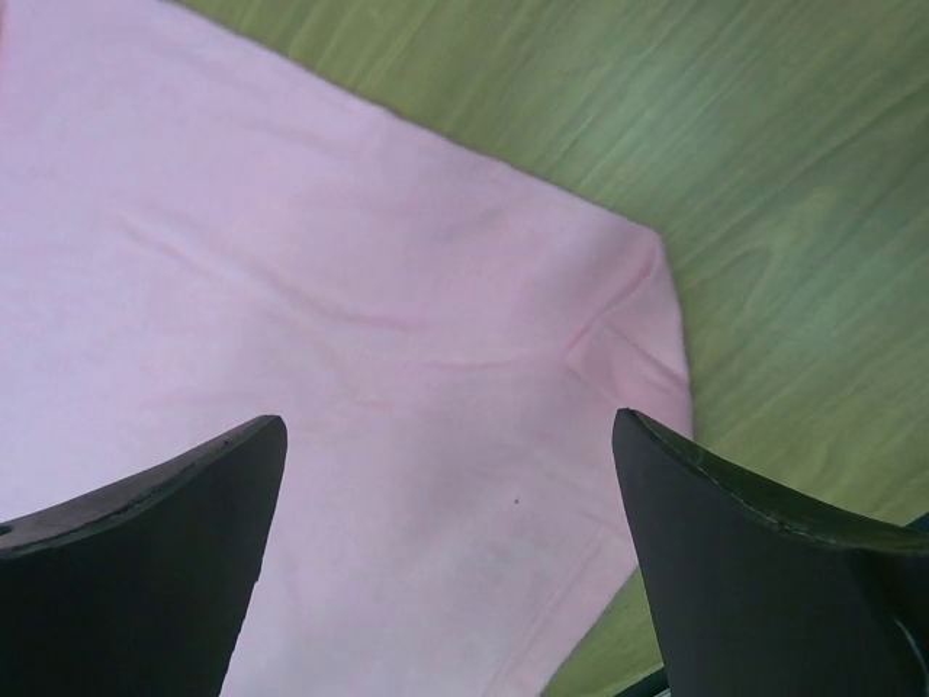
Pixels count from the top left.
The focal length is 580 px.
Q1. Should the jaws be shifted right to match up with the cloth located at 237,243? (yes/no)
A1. no

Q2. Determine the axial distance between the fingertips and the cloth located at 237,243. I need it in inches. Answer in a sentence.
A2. Moving straight along its axis, the tool tip reaches the level of the cloth located at 237,243 after 5.6 inches.

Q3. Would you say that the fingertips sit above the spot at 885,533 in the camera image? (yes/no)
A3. Yes.

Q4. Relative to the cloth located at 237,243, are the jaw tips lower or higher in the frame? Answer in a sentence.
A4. The jaw tips are lower in the frame.

